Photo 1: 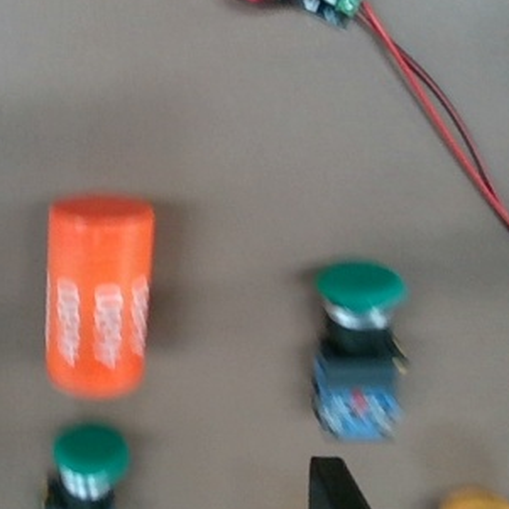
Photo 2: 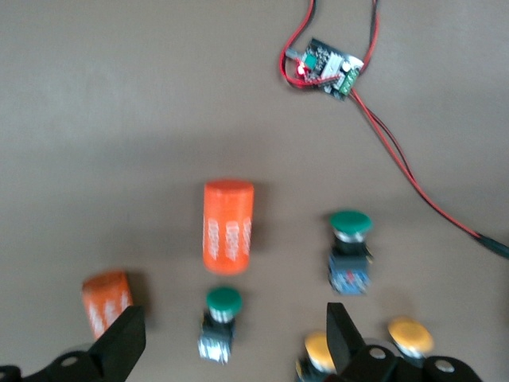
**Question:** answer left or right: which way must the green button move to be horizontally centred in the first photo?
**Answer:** Left.

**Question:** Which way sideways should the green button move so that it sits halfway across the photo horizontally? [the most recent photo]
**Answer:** Left.

